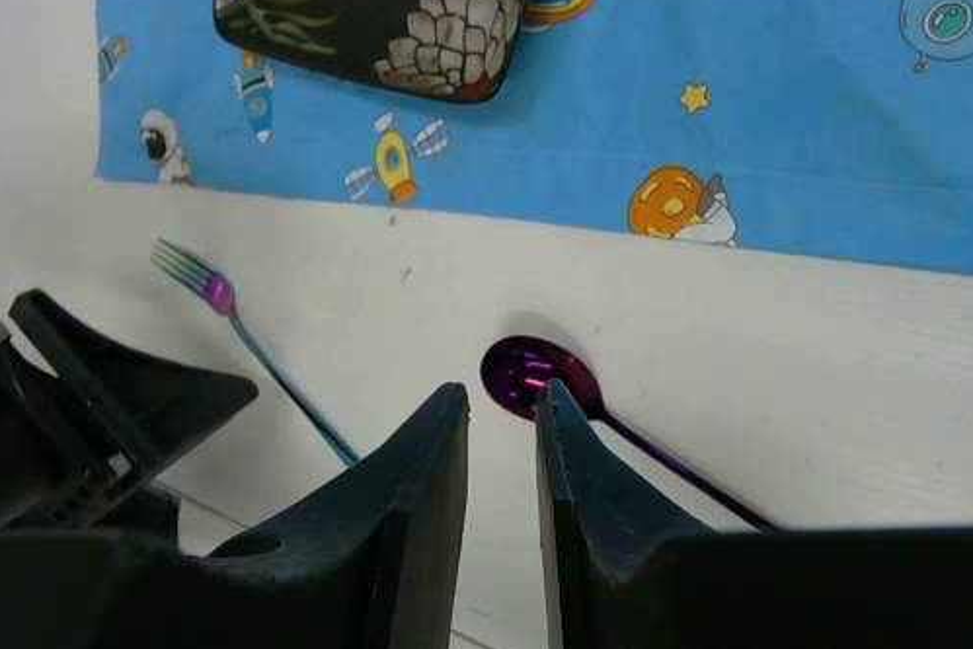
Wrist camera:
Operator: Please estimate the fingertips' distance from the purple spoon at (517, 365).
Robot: That's about 18.5cm.
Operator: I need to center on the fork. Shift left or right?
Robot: The fork? left.
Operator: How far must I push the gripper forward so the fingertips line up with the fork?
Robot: 24.7cm.
